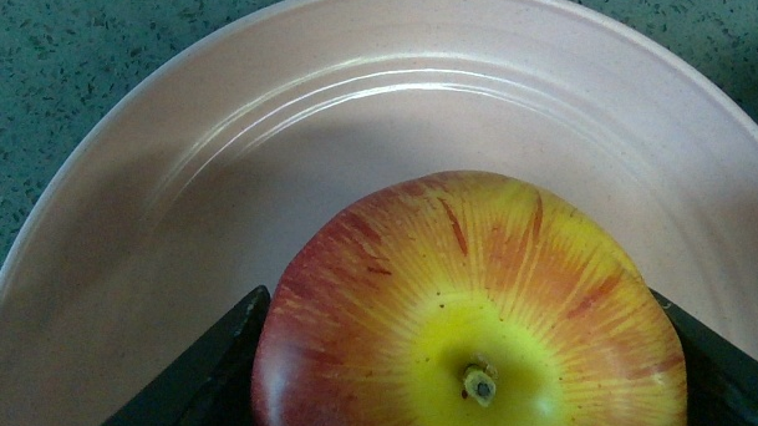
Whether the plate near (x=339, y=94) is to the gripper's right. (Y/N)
N.
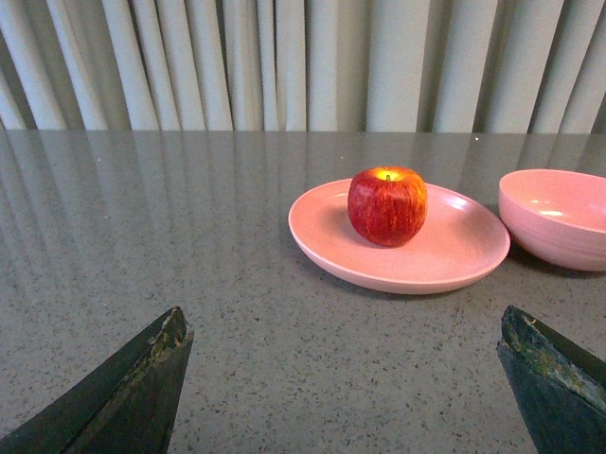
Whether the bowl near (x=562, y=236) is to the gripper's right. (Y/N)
Y.
